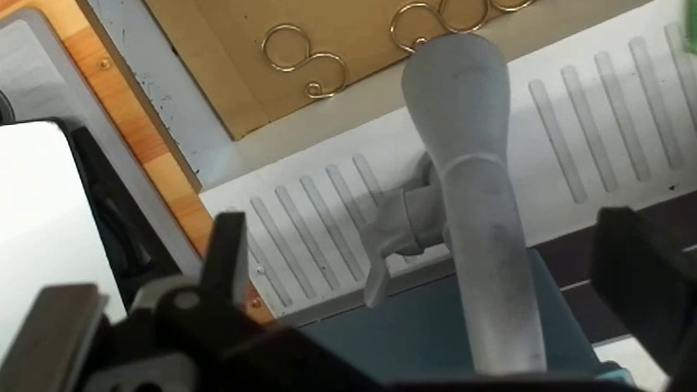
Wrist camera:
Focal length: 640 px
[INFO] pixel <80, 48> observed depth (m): 0.388
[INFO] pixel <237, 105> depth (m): 0.509
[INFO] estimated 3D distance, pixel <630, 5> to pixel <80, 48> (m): 0.328
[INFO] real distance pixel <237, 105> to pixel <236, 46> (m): 0.050
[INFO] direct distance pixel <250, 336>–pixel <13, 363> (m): 0.035
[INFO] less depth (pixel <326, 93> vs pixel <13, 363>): pixel <13, 363>
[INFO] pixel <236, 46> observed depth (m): 0.480
